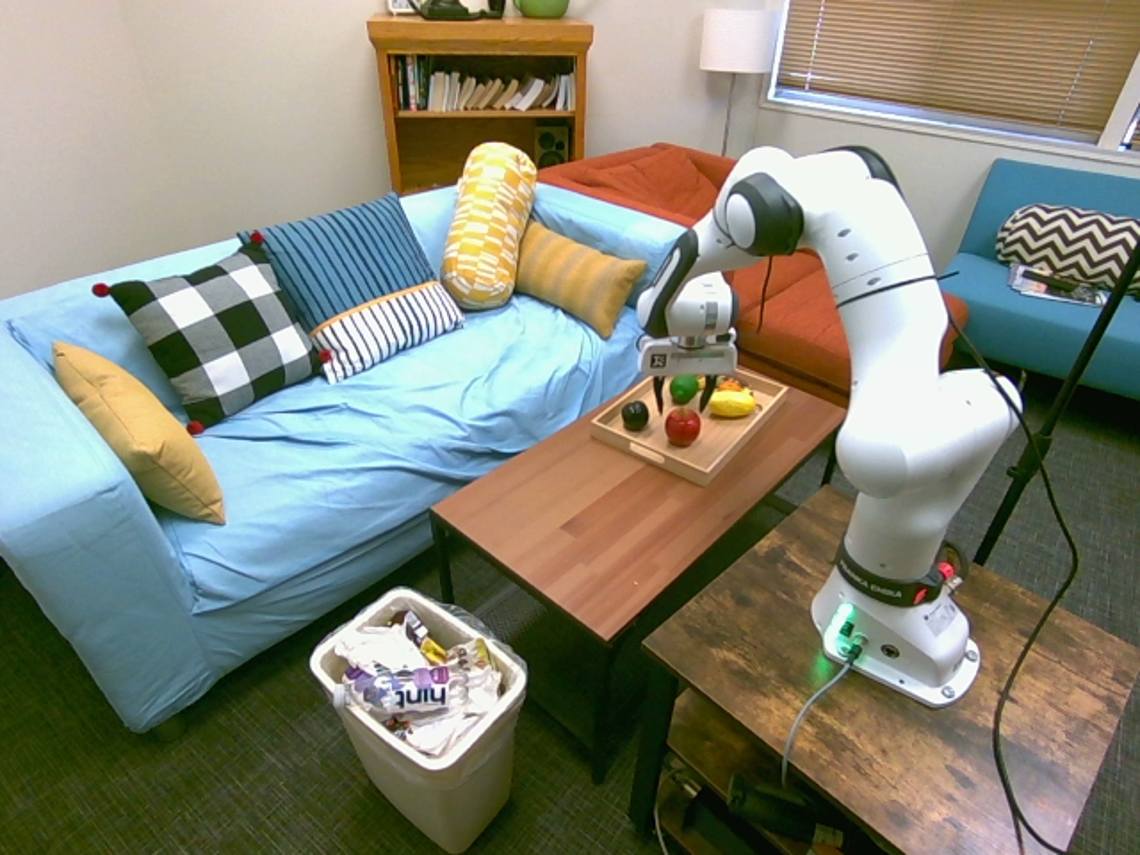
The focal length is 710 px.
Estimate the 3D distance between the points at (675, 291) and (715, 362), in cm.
30.7
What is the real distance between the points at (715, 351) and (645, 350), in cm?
14.1
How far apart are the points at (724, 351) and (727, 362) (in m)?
0.026
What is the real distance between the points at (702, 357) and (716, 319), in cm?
18.0
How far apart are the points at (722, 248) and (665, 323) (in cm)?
19.5
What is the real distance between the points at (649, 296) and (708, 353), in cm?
23.6
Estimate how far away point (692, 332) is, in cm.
126.0
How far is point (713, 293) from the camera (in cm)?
125.4
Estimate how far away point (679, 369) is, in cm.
143.4
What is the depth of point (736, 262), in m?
1.085
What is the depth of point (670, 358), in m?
1.423
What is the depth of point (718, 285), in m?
1.268
